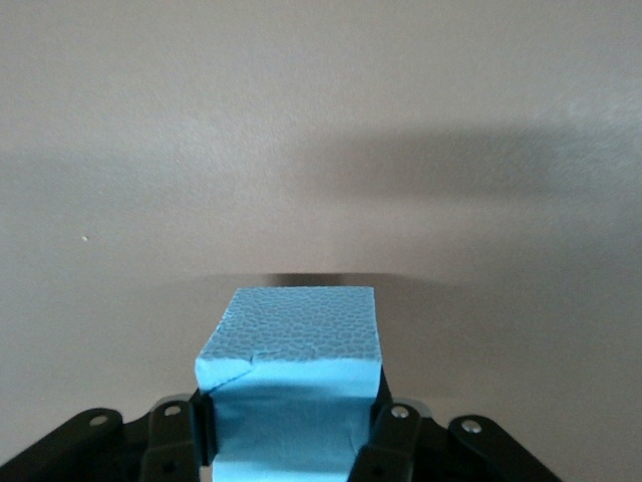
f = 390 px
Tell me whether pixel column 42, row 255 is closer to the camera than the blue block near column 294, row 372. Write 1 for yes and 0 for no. 0
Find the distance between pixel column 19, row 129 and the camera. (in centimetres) 19.6 cm
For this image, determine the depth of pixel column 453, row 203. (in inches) 7.3 in
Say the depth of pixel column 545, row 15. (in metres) 0.166 m
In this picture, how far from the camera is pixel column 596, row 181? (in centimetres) 17.8 cm
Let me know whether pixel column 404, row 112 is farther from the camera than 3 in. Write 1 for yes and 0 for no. 1
